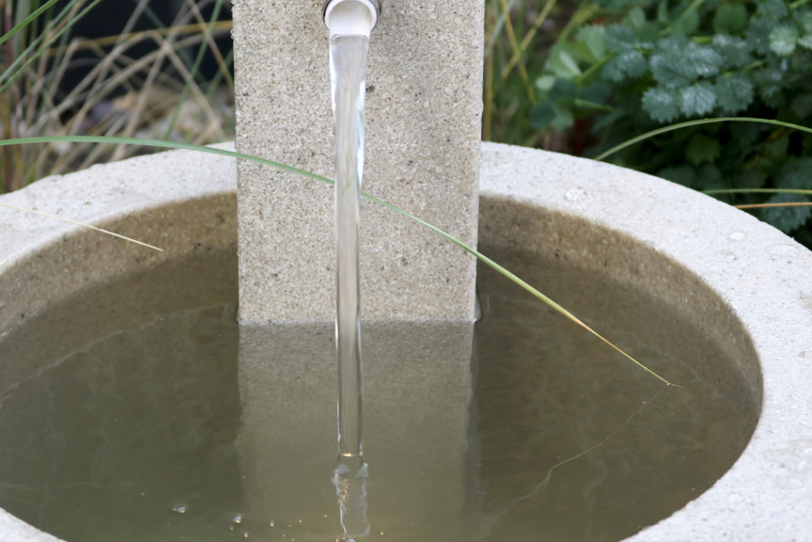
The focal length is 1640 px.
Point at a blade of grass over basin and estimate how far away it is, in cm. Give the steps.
Position in the image: (520, 284)
Edge pixels: (361, 193), (675, 386)
Size in pixels = √((675 - 361)² + (386 - 193)²) = 369 px
True size ≈ 21.3 cm
Depth = focal length · true size / size in pixels = 1640 · 21.3 / 369 = 94.7 cm
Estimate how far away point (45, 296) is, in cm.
117.0
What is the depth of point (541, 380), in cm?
111.1
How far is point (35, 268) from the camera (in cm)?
115.0
